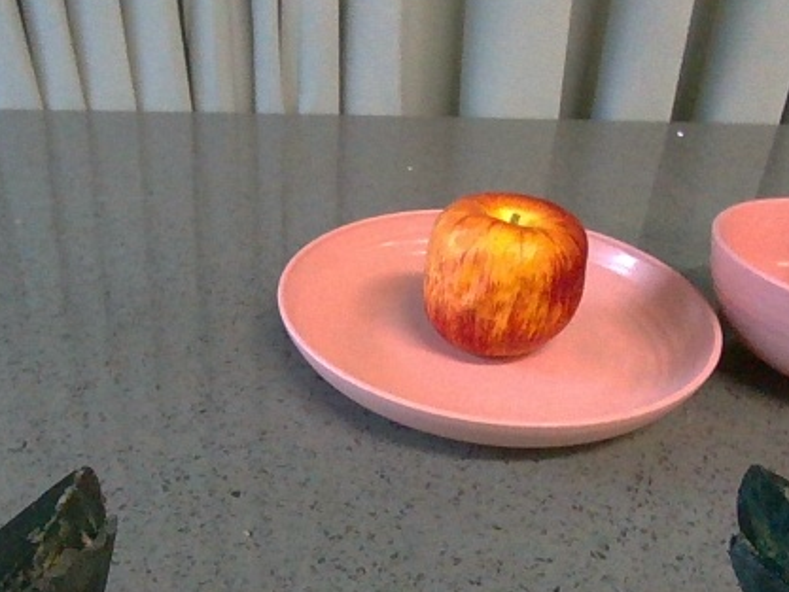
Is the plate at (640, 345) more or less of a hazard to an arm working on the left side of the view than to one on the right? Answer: Less
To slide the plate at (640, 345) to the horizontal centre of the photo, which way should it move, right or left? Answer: Left
